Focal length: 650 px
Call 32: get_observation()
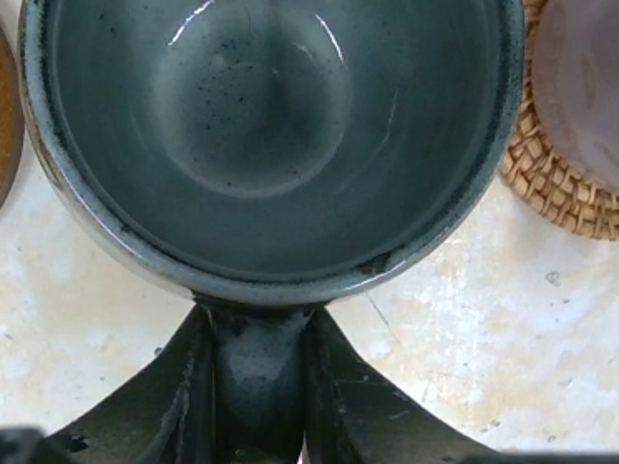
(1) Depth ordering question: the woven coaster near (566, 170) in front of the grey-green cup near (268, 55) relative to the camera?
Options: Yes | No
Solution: No
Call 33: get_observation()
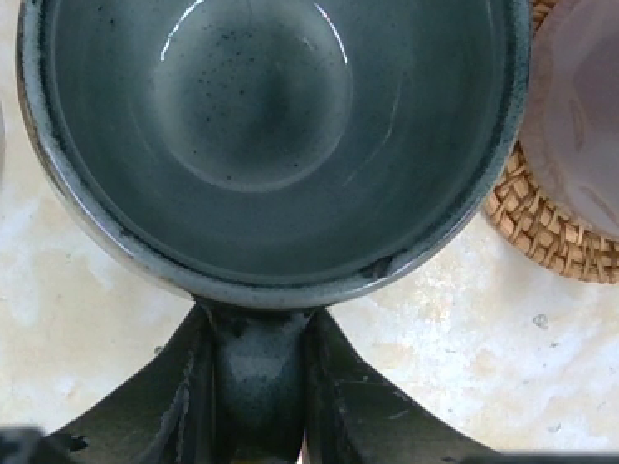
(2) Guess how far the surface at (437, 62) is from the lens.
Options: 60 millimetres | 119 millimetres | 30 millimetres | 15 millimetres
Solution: 119 millimetres
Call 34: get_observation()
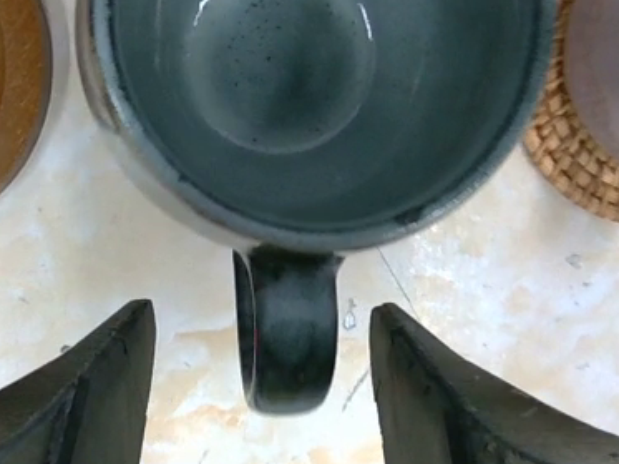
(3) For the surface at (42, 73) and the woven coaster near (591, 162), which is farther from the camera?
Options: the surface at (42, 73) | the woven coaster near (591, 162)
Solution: the woven coaster near (591, 162)
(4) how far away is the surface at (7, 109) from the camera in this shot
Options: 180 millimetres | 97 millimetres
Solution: 180 millimetres
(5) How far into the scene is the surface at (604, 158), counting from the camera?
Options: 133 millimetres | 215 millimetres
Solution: 215 millimetres
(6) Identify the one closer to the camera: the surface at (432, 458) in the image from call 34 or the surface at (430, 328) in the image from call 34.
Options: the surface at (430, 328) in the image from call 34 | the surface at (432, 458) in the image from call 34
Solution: the surface at (432, 458) in the image from call 34
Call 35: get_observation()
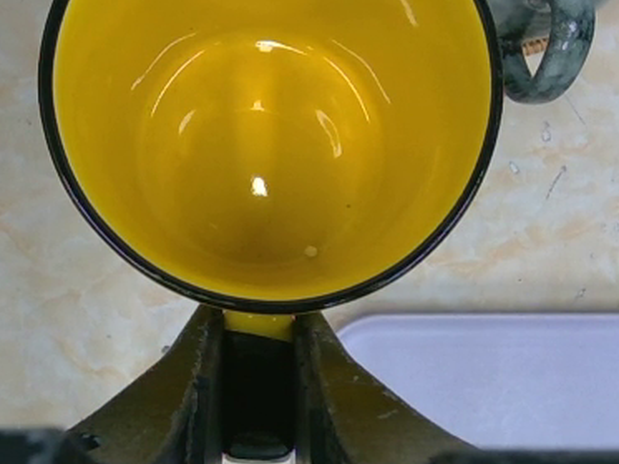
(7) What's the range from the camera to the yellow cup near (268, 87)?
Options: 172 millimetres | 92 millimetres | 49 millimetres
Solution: 172 millimetres
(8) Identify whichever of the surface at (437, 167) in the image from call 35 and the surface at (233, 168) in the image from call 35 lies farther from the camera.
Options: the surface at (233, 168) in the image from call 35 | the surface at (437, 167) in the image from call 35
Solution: the surface at (233, 168) in the image from call 35
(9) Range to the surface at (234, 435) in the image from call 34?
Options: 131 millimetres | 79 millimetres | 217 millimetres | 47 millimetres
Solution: 217 millimetres
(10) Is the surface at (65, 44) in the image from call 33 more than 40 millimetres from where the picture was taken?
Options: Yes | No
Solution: Yes
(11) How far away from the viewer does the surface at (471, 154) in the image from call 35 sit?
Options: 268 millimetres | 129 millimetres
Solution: 129 millimetres
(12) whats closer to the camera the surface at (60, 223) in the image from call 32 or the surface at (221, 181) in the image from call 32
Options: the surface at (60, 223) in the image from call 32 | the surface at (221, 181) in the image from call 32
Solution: the surface at (221, 181) in the image from call 32
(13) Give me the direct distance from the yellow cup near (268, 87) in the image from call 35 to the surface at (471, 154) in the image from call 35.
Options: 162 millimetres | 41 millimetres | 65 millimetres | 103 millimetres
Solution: 65 millimetres
